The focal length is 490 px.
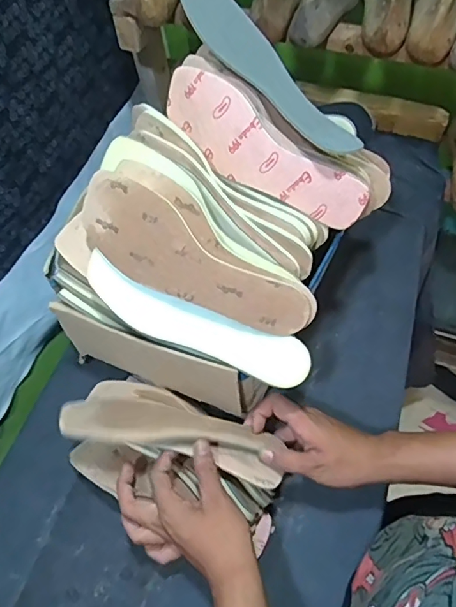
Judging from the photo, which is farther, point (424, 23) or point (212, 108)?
point (424, 23)

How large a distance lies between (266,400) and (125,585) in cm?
27.7

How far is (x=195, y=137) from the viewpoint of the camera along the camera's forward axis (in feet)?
1.731

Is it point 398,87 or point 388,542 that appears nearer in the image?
point 388,542

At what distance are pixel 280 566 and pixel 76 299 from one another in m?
0.376

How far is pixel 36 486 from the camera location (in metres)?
0.608

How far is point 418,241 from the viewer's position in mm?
748

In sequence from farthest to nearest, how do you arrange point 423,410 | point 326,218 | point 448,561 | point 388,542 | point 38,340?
point 423,410
point 38,340
point 326,218
point 388,542
point 448,561

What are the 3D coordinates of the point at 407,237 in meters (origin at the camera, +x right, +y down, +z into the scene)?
(0.278, -0.102, 0.752)

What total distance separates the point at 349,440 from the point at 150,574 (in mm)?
285

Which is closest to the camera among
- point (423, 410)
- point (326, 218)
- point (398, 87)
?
point (326, 218)

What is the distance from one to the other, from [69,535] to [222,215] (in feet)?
1.404

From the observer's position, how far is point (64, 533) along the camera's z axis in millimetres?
590

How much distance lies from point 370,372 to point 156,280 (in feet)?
1.076

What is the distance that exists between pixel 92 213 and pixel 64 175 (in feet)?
1.478

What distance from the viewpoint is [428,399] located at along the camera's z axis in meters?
1.541

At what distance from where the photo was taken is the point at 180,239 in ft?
1.471

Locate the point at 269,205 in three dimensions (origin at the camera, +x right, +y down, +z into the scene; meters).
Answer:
(0.044, -0.104, 0.518)

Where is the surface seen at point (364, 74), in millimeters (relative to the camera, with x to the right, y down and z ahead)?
(307, -517, 1097)

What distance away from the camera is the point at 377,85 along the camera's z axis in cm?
110.6

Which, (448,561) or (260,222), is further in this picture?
(260,222)

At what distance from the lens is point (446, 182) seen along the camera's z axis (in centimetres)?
84.2

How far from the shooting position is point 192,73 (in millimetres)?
498
